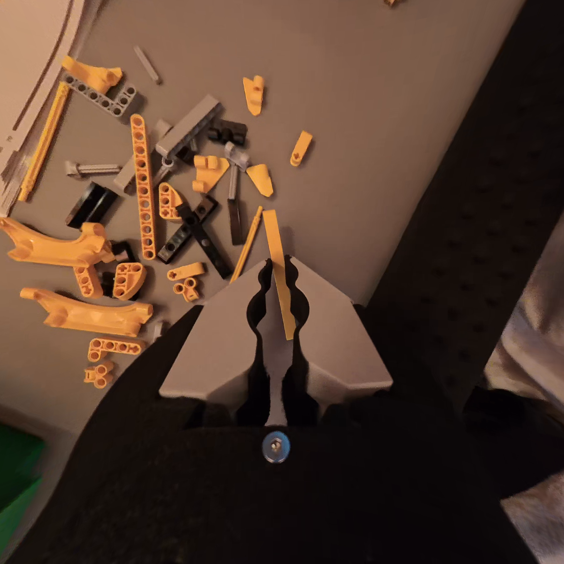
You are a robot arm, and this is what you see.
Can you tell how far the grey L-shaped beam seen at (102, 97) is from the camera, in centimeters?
14.9 cm, roughly.
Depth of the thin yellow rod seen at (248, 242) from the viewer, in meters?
Close to 0.166 m.
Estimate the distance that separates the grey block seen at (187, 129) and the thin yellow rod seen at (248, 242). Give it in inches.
Approximately 3.1 in.
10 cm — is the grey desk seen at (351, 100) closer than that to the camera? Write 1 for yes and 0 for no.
0
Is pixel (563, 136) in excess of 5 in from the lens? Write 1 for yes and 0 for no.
1
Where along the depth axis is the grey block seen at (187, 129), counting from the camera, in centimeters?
Around 15.0 cm.
